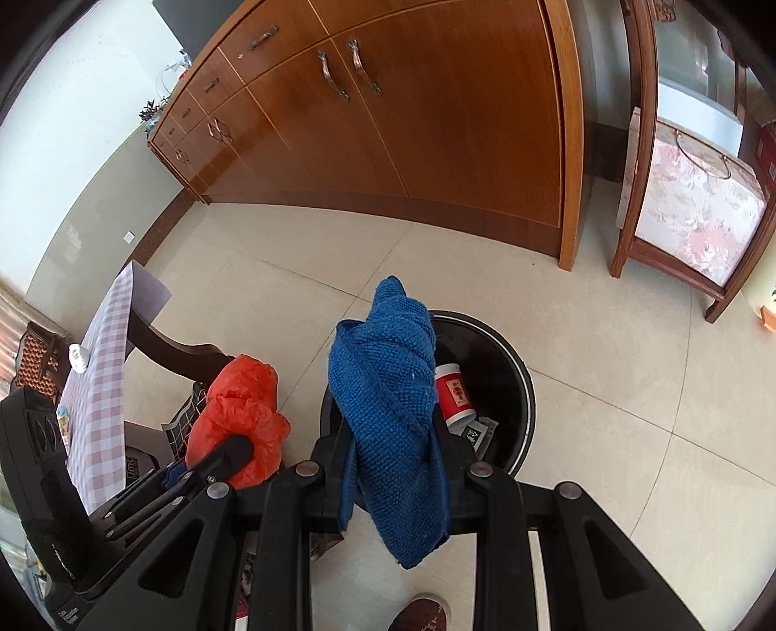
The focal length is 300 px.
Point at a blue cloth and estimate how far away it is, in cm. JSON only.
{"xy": [381, 360], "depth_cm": 11.3}
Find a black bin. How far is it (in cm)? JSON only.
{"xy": [494, 373], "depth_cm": 36.3}
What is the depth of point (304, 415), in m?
0.64
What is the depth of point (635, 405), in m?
0.40
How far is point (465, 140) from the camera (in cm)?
44.9
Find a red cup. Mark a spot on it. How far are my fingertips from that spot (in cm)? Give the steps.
Where the fingertips would meet: at (393, 416), depth ≈ 12.9 cm
Red cup: at (456, 406), depth ≈ 38.8 cm
Forward = object depth - fingertip depth = 38.8 - 12.9 = 25.9 cm
Right of the fingertips ≈ 8.7 cm
Down from the fingertips ≈ 6.1 cm
Total distance = √(forward² + right² + down²) = √(25.9² + 8.7² + 6.1²) = 28.0 cm
